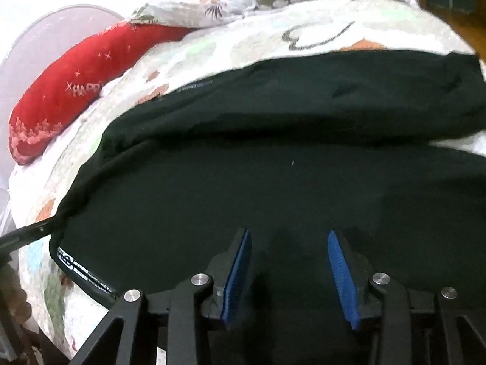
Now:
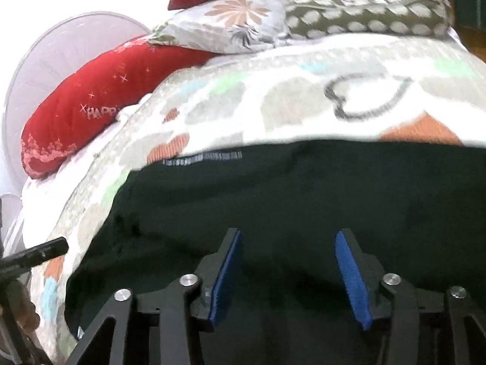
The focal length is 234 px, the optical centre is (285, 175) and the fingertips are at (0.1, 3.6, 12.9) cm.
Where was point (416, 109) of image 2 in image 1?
[357, 38]
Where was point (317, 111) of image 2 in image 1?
[274, 49]
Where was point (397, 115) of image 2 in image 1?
[339, 42]
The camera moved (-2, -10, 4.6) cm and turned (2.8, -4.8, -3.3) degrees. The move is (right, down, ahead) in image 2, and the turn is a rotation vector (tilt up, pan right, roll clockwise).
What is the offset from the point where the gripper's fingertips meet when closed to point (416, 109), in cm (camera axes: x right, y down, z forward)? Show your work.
In image 1: (357, 38)
Lens distortion: too large to triangulate
Depth by eye ≈ 24.1 cm
Right of the camera ≈ 15.8 cm
Down from the camera ≈ -7.9 cm
From the fingertips = (right, down, depth) - fingertips = (15.8, -7.9, 24.1) - (0.1, 3.6, 12.9) = (15.7, -11.5, 11.2) cm
Would the fingertips close on that exact spot? no
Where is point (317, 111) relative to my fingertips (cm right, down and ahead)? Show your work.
In image 1: (274, 49)
Lens distortion: too large to triangulate
Depth by eye ≈ 29.9 cm
Right of the camera ≈ 4.3 cm
Down from the camera ≈ -8.5 cm
From the fingertips = (right, down, depth) - fingertips = (4.3, -8.5, 29.9) - (0.1, 3.6, 12.9) = (4.2, -12.1, 17.0) cm
Would the fingertips close on that exact spot? no
